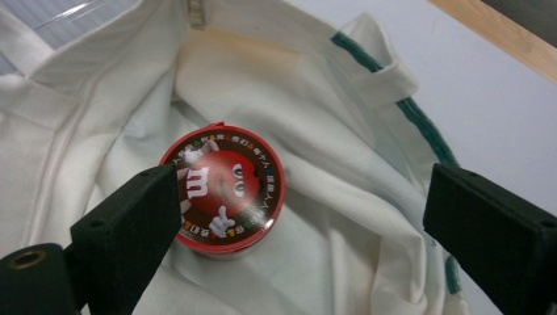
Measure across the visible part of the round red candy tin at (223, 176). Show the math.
Physical size ≈ 6.5 cm
Edges: (212, 124), (240, 250)
Apparent size = sqrt((240 - 212)^2 + (250 - 124)^2) = 129 px
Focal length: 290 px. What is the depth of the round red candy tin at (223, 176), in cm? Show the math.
Depth = focal length * physical size / apparent size = 290 * 6.5 / 129 = 14.6 cm
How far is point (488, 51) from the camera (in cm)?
30.5
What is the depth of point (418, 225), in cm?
16.7
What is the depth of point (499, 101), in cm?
28.0
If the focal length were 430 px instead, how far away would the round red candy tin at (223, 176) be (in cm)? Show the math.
Depth = focal length * physical size / apparent size = 430 * 6.5 / 129 = 21.7 cm
